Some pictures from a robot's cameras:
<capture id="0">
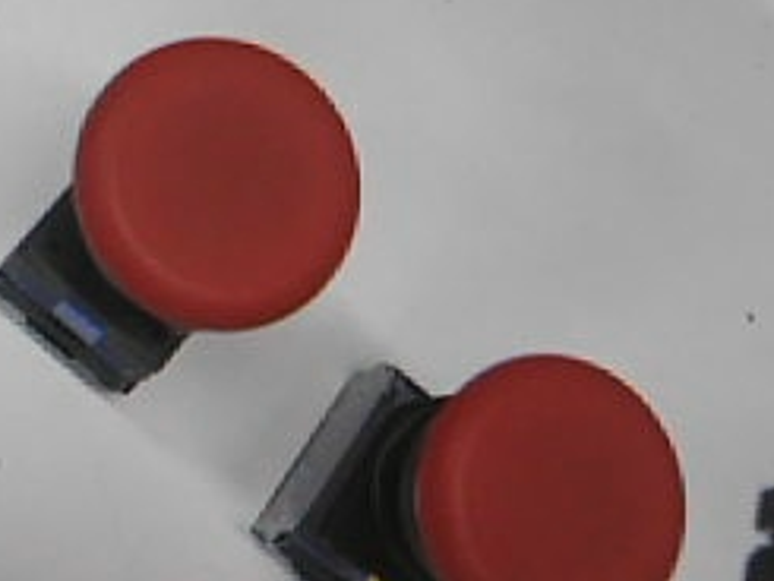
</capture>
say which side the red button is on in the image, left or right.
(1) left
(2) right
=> 1
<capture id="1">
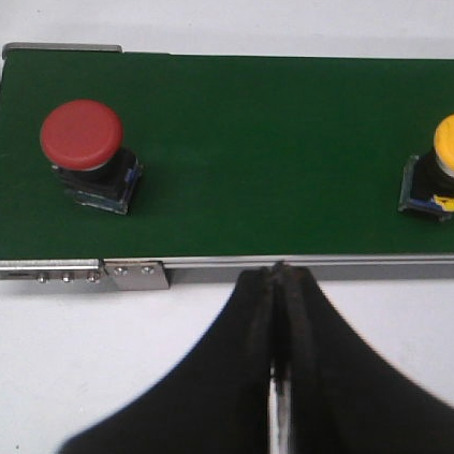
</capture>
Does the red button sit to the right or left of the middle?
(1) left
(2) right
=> 1
